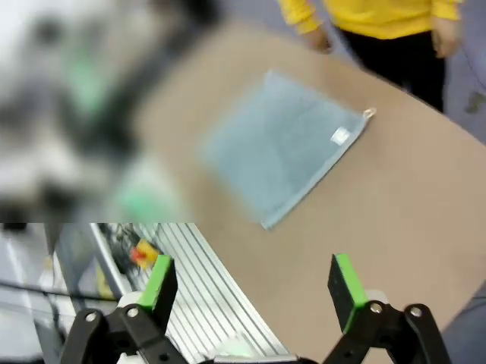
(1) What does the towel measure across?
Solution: 0.333 metres
